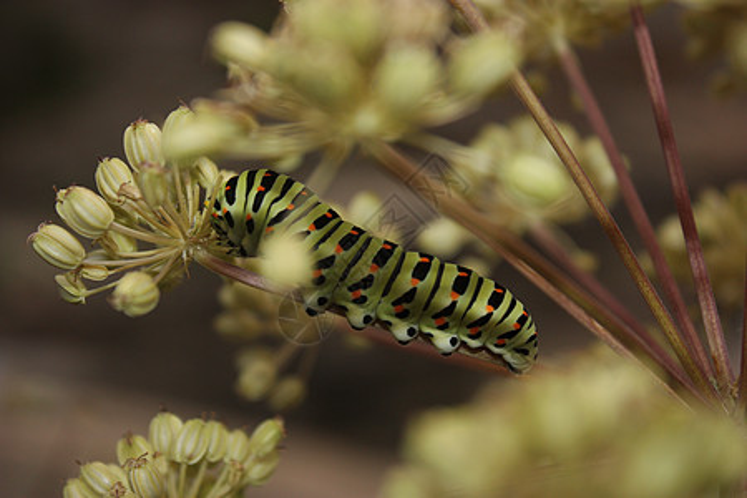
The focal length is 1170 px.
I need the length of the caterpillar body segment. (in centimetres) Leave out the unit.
3.7
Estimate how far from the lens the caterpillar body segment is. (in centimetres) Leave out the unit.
12.3
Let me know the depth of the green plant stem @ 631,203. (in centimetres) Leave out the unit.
13.4
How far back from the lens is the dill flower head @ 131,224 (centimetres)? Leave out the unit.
12.6
